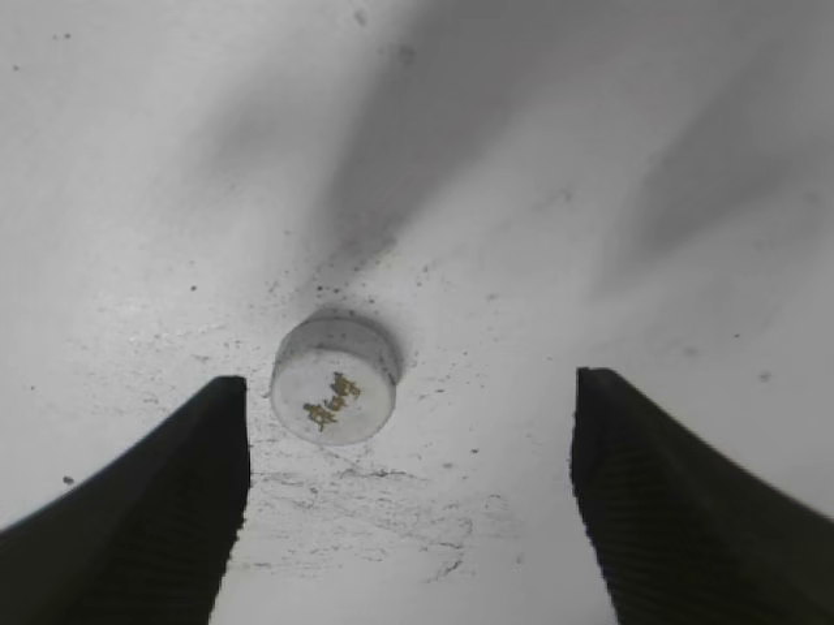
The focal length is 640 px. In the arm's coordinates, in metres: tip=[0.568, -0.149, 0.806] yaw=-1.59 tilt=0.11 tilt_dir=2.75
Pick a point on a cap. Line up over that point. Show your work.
Cap: at (335, 380)
Going straight down, the gripper lands at: (417, 329)
Gap right in the image ≈ -0.018 m
Gap up in the image ≈ -0.005 m
Image right, in the arm's axes = (cos(yaw), sin(yaw)) = (cos(-1.59), sin(-1.59)) = (-0.019, -1.000)
Image up, in the arm's axes = (-sin(yaw), cos(yaw)) = (1.000, -0.019)
Move = gap right × image right + gap up × image up = -0.018 × (-0.019, -1.000) + (-0.005) × (1.000, -0.019) = (-0.005, 0.018) m
Target = tip + move = (0.568, -0.149) + (-0.005, 0.018) = (0.563, -0.131) m
Distance to move = √((-0.005)² + 0.018²) = 0.019 m
Lined up before the move (within 0.02 m)? 0.019 < 0.02, so yes
